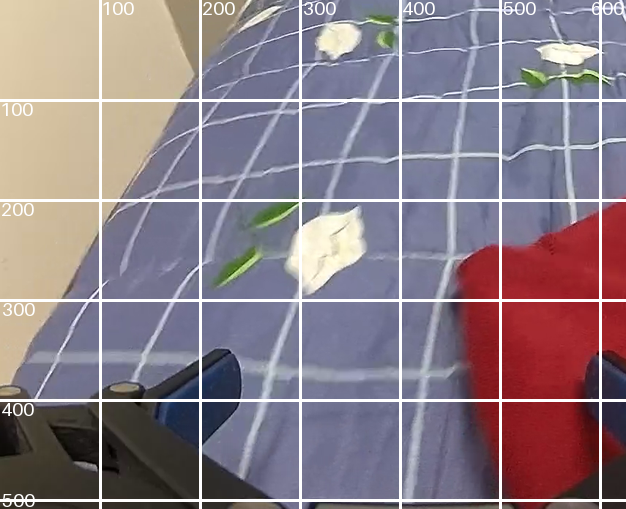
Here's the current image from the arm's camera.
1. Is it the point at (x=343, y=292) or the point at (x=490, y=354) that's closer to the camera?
the point at (x=490, y=354)
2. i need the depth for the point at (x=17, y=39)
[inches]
~39.1 inches
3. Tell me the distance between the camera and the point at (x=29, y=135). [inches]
~41.8 inches
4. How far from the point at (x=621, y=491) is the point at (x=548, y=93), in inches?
~12.1 inches
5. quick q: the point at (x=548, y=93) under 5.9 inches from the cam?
no
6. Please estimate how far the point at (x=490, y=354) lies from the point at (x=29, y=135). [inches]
~45.5 inches
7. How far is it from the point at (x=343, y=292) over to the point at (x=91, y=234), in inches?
~45.2 inches
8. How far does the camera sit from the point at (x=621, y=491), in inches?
~2.3 inches
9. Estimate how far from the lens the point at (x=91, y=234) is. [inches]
~49.3 inches
